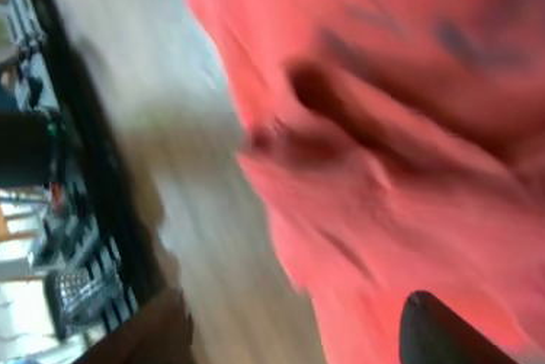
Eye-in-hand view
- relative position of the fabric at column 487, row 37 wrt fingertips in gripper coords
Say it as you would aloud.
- Right: two inches, up: two inches, forward: three inches
